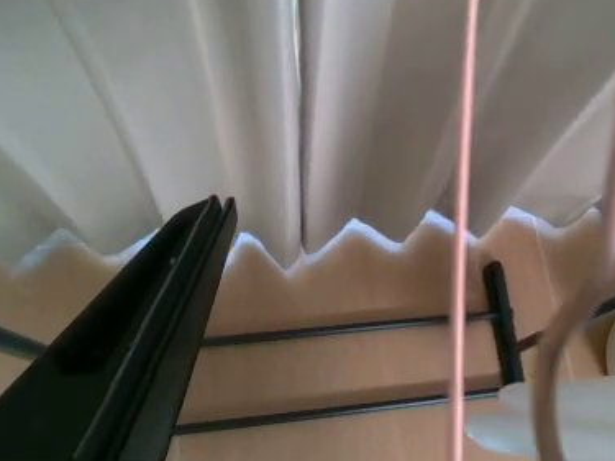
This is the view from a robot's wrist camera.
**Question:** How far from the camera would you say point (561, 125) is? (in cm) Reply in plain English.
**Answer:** Looking through the camera, point (561, 125) is about 74.8 centimeters away.

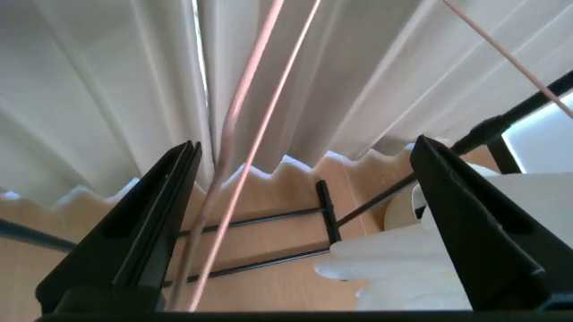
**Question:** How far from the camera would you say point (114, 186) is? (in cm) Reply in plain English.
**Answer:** Looking through the camera, point (114, 186) is about 103.5 centimeters away.

